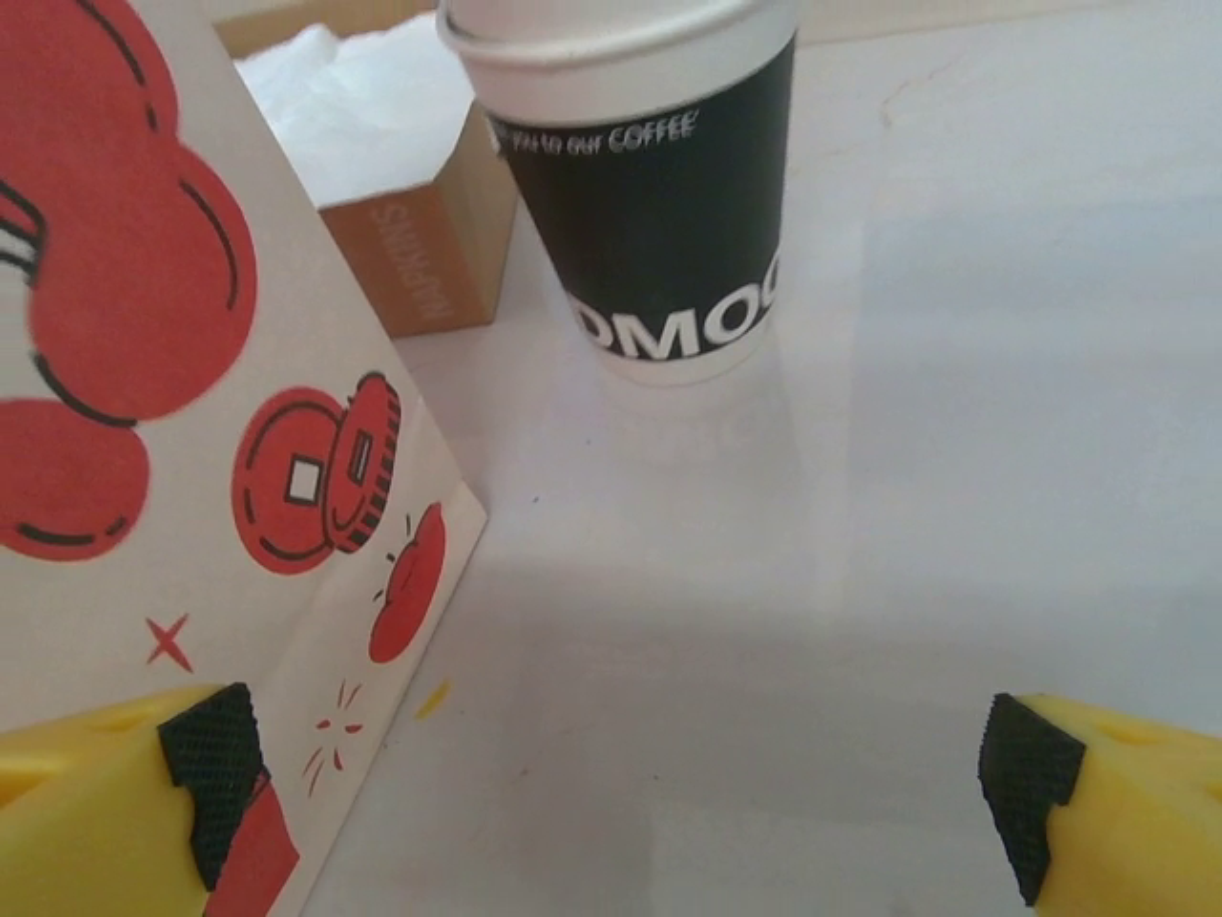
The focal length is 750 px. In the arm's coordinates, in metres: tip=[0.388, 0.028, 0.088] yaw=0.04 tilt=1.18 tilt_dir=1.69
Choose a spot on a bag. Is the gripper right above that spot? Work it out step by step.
Bag: at (239, 505)
Where the gripper would land: (686, 866)
Offset right in the image ≈ -0.066 m
Offset up in the image ≈ 0.043 m
Image right, in the arm's axes = (cos(yaw), sin(yaw)) = (cos(0.04), sin(0.04)) = (0.999, 0.040)
Image up, in the arm's axes = (-sin(yaw), cos(yaw)) = (-0.040, 0.999)
Move = offset right × image right + offset up × image up = -0.066 × (0.999, 0.040) + 0.043 × (-0.040, 0.999) = (-0.068, 0.040) m
Target = tip + move = (0.388, 0.028) + (-0.068, 0.040) = (0.320, 0.068) m
Length of the move = √((-0.068)² + 0.040²) = 0.079 m
Lined up (within 0.02 m)? 0.079 ≥ 0.02, so no
